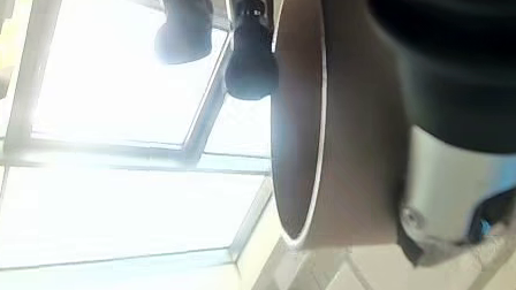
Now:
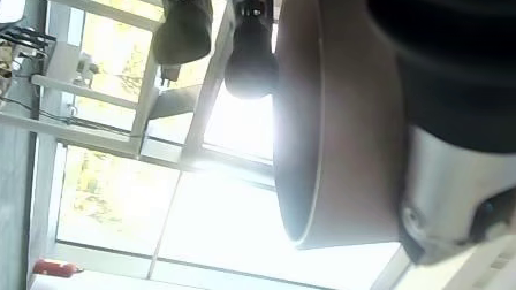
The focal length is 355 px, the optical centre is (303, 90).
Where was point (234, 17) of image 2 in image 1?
on the gripper
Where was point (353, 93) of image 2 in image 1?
moved
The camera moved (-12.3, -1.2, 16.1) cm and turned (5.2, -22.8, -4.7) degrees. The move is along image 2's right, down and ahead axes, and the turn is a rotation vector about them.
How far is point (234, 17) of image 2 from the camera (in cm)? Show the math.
Same point in image 1: it moves with the camera, so can't triangulate
Depth ≈ 13.5 cm
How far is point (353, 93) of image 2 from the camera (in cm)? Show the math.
Same point in image 1: it moved, so can't triangulate
Depth ≈ 9.2 cm
